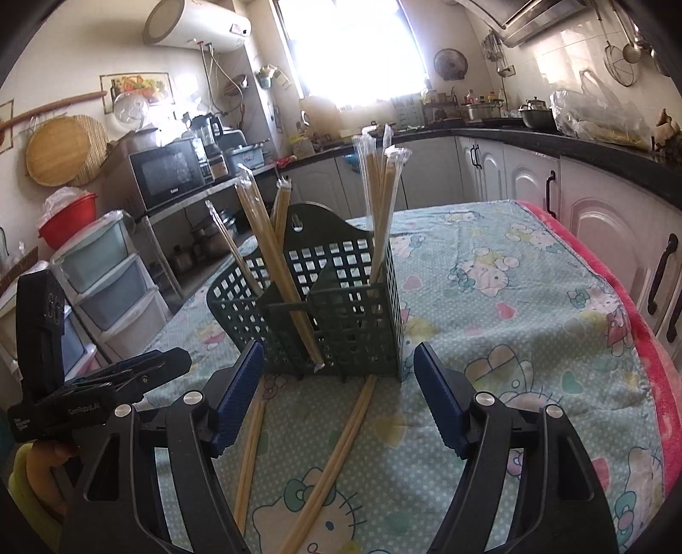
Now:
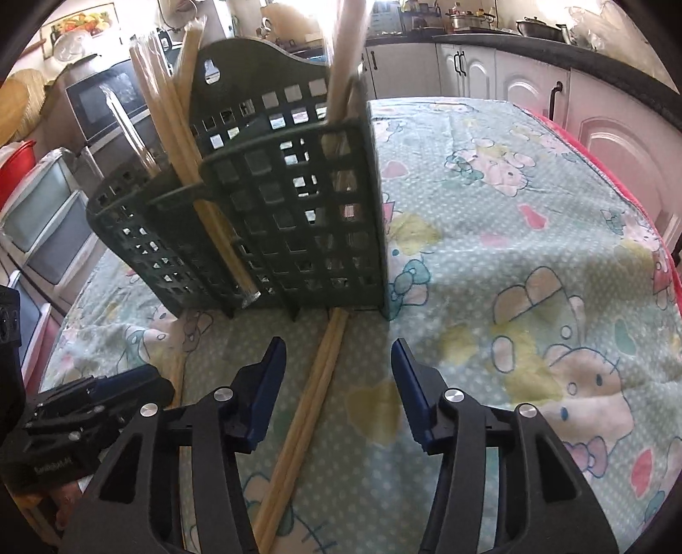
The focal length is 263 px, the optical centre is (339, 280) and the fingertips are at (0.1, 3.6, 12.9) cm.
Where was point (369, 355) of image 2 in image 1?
[388, 400]
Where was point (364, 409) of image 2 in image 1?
[384, 428]
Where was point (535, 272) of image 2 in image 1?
[495, 348]
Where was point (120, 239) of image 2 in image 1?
[230, 320]
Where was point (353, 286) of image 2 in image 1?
[380, 361]
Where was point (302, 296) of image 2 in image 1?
[350, 367]
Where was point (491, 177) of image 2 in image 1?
[481, 282]
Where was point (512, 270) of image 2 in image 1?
[479, 349]
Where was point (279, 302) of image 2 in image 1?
[335, 371]
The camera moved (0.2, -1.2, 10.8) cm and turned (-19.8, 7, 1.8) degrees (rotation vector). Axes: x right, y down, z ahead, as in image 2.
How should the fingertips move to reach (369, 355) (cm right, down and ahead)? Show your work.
In image 1: (388, 400)
Lens distortion: too large to triangulate
Depth ≈ 13.3 cm
Right of the camera = (x - centre x) × depth / focal length = (369 - 339) × 13.3 / 263 = 1.5 cm
Down from the camera = (y - centre y) × depth / focal length = (355 - 280) × 13.3 / 263 = 3.8 cm
Offset = (right, down, depth) - fingertips = (1.5, 3.8, 13.3) - (0.1, 3.6, 12.9) = (1.4, 0.2, 0.4) cm
If I closed now, would that point be between the fingertips? yes
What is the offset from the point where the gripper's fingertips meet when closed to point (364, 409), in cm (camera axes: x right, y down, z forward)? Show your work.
In image 1: (384, 428)
Lens distortion: too large to triangulate
Depth ≈ 11.5 cm
Right of the camera ≈ 1.2 cm
Down from the camera ≈ 6.2 cm
Offset = (right, down, depth) - fingertips = (1.2, 6.2, 11.5) - (0.1, 3.6, 12.9) = (1.1, 2.6, -1.4) cm
If I closed now, would that point be between the fingertips? no
